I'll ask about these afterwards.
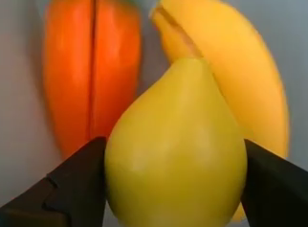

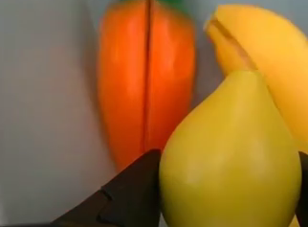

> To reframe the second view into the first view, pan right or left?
right
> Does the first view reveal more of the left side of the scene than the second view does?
no
